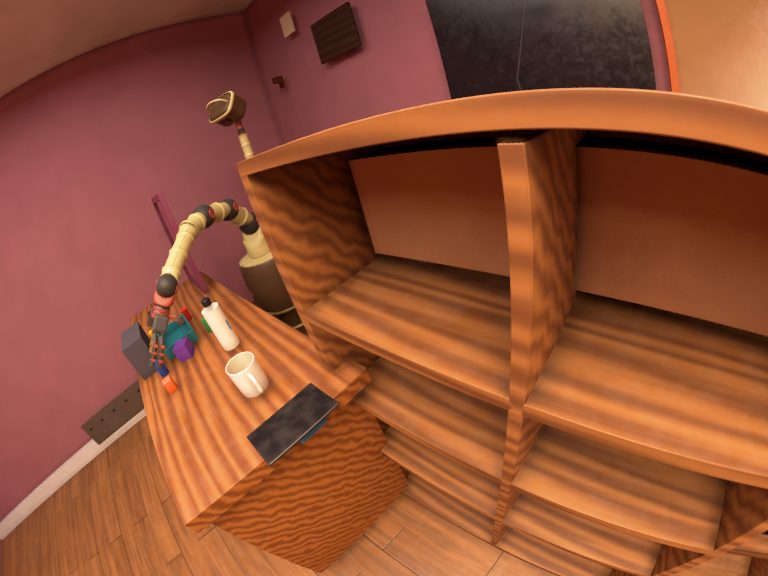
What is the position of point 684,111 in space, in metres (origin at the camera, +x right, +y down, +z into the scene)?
(0.185, -0.109, 0.108)

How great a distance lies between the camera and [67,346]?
4.807 feet

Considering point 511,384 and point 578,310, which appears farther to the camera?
point 578,310

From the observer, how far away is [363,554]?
97.0 centimetres

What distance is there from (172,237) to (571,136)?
6.238ft

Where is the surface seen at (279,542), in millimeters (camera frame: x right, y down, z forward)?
(-314, 764, 692)

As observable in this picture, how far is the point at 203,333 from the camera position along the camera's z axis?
1140 mm

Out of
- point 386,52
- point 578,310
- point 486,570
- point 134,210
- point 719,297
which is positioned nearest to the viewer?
point 719,297

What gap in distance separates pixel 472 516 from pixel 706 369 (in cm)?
107.8

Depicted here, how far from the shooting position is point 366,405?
0.77 meters

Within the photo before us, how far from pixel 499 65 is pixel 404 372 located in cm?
129.6

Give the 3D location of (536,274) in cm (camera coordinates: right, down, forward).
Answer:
(14.2, -1.3, 27.0)

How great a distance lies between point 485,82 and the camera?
115.7 centimetres

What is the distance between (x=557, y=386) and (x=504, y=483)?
30.1cm

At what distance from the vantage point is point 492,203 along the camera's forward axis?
1.626ft

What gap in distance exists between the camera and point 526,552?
2.598ft

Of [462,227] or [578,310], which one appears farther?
[462,227]

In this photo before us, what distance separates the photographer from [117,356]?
1796 mm

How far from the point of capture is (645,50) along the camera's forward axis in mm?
623

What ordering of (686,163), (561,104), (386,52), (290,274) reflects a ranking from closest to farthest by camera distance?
(561,104), (686,163), (290,274), (386,52)

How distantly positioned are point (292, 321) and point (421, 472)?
4.139 ft

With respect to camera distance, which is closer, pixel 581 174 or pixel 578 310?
pixel 581 174

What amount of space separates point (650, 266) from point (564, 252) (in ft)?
0.54
